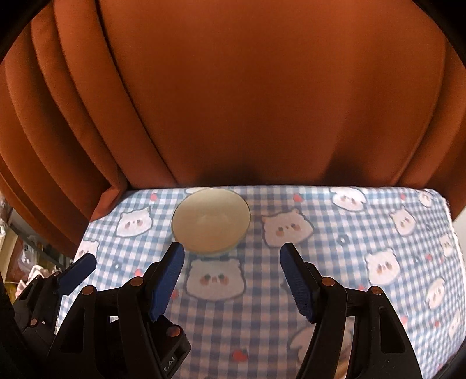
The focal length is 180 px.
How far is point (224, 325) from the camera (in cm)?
22.6
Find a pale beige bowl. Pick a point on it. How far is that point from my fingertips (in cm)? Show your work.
Where the fingertips would meet: pixel (233, 249), depth ≈ 12.9 cm
Pale beige bowl: pixel (212, 219), depth ≈ 31.9 cm
Forward = object depth - fingertip depth = 31.9 - 12.9 = 19.0 cm
Right of the fingertips ≈ -3.5 cm
Down from the fingertips ≈ -0.2 cm
Distance = sqrt(forward^2 + right^2 + down^2) = sqrt(19.0^2 + (-3.5)^2 + (-0.2)^2) = 19.3 cm
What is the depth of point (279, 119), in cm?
27.0
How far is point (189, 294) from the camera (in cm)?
26.2
